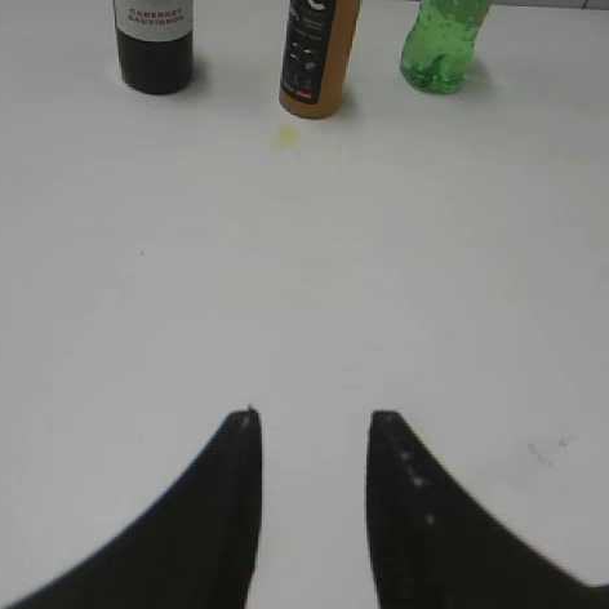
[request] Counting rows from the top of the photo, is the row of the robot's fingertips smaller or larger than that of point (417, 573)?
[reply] smaller
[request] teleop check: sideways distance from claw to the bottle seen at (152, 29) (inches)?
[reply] left by 5 in
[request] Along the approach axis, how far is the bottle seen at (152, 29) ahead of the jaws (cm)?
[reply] 41 cm
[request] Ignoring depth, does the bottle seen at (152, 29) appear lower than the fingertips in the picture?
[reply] no
